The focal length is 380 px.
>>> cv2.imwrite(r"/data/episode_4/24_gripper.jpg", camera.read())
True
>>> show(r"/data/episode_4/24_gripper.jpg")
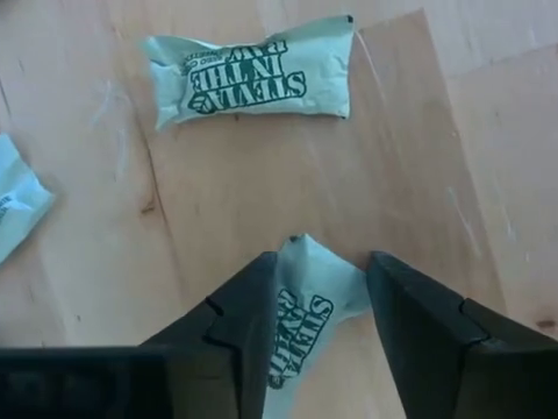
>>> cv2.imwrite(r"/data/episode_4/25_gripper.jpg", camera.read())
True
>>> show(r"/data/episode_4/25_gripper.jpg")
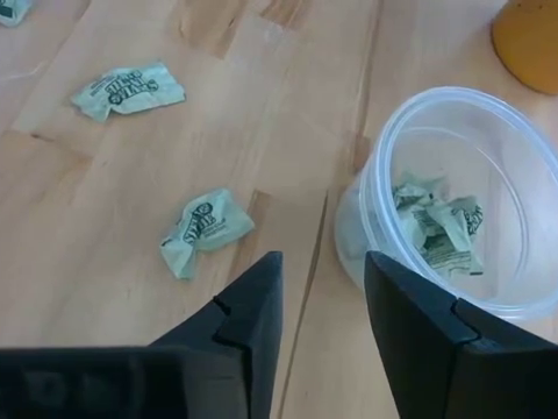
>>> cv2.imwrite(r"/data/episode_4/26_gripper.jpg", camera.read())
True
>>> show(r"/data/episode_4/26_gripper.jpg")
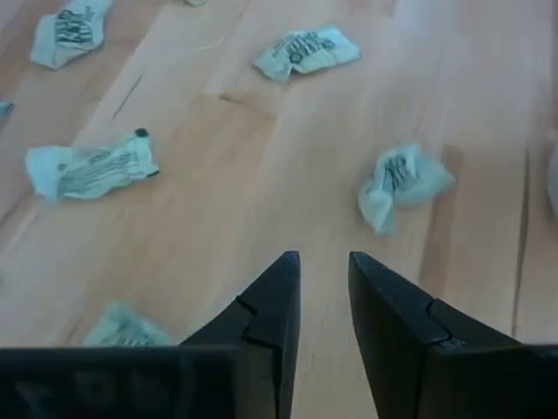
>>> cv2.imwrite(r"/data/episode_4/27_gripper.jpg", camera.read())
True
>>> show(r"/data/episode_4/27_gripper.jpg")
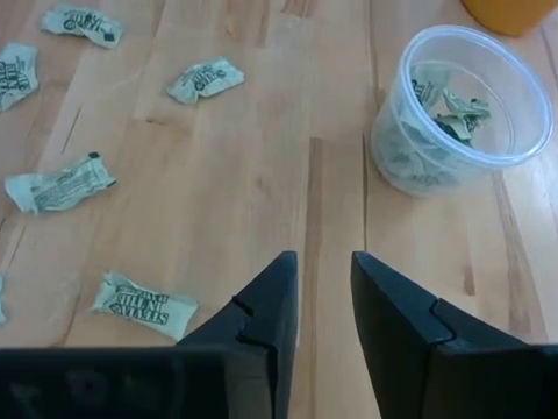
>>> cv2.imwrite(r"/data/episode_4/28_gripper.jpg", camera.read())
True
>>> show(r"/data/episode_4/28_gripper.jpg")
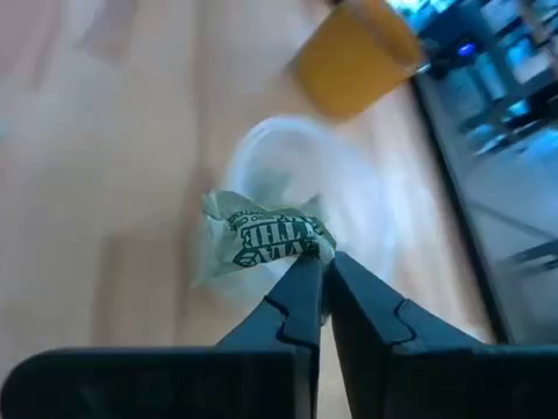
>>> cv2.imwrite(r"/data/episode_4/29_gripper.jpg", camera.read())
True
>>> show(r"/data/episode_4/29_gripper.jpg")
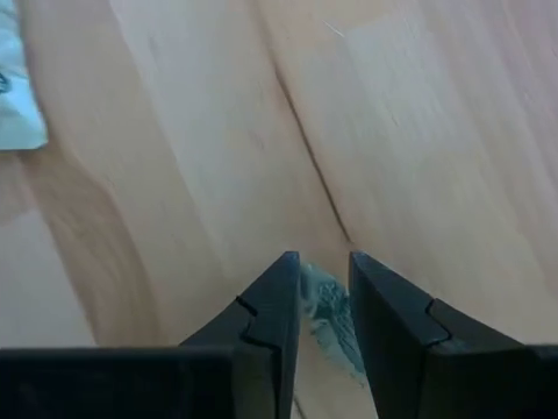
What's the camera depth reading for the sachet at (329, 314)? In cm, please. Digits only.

11.6

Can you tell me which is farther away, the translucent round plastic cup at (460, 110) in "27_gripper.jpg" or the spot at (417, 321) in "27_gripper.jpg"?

translucent round plastic cup at (460, 110) in "27_gripper.jpg"

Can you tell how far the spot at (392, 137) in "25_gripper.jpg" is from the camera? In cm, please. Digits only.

15.6

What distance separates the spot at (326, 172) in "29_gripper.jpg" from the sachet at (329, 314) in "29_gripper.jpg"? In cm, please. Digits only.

4.4

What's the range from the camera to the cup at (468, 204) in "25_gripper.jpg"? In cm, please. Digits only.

19.2

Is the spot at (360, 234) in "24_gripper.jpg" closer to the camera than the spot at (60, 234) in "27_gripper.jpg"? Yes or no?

Yes.

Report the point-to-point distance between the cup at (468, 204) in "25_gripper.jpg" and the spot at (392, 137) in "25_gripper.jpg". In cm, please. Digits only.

6.8

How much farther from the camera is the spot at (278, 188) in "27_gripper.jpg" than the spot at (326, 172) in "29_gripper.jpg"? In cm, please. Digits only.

15.5

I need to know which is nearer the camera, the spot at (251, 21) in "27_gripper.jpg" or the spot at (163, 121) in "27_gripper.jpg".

spot at (163, 121) in "27_gripper.jpg"

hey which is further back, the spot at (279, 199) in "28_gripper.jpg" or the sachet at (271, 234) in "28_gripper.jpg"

spot at (279, 199) in "28_gripper.jpg"

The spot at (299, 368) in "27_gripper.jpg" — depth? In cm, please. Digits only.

22.8

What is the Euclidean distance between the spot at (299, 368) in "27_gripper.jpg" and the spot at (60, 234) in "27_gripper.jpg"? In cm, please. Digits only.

16.4

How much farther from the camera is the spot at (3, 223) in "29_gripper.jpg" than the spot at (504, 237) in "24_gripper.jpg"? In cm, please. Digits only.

2.1

